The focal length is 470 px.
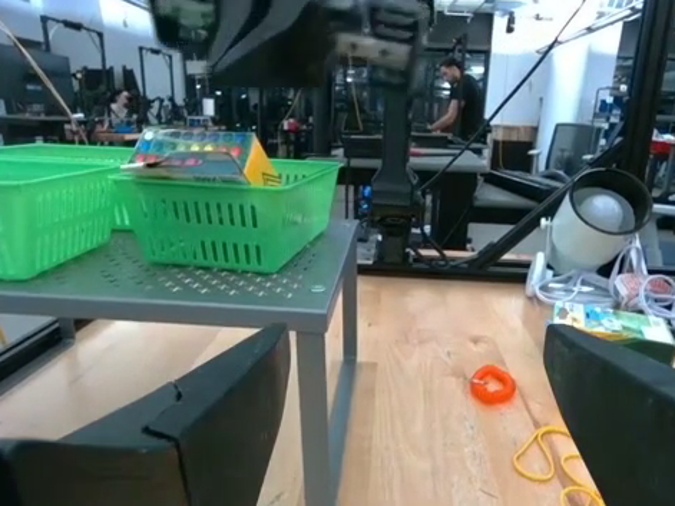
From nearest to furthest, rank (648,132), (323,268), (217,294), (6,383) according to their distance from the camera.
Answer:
(217,294), (323,268), (6,383), (648,132)

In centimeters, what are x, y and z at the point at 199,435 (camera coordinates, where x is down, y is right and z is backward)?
(2.5, -1.9, -6.5)

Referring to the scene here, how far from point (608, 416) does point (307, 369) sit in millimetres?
190

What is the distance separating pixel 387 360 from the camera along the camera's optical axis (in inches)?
19.78

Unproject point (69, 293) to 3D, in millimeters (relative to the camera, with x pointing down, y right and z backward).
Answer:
(22, -143, -259)

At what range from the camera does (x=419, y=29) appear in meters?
0.273

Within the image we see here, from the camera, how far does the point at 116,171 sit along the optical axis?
0.338 m

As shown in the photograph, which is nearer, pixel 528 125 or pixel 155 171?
pixel 155 171

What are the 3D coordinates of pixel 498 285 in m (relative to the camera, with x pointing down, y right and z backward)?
(0.053, 0.258, -0.726)

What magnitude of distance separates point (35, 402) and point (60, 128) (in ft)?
13.267

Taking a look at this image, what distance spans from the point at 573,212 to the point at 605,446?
2.010 ft

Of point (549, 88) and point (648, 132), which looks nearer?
point (648, 132)

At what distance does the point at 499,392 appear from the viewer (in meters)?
0.432

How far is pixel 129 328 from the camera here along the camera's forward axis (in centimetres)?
56.9

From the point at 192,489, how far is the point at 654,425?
69 millimetres

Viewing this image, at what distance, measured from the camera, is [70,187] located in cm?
28.9

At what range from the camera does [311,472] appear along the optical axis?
269 mm

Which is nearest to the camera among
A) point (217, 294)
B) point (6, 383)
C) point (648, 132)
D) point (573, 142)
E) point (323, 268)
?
point (217, 294)

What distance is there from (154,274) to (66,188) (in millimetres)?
70

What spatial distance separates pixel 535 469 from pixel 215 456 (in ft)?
1.127

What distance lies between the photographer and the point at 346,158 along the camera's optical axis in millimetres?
1209

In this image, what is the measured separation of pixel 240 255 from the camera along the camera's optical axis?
29.6cm

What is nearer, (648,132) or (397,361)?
(397,361)
